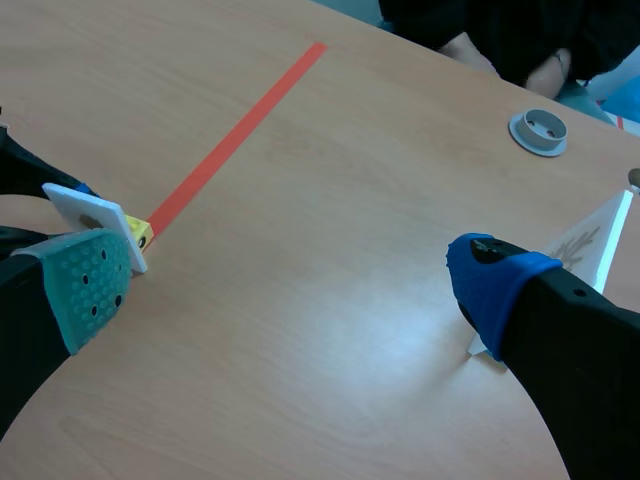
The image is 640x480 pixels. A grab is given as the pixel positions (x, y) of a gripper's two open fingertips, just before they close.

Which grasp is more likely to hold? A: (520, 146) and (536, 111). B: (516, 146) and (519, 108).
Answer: A

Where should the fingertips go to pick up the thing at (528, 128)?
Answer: [[506, 113], [565, 150]]

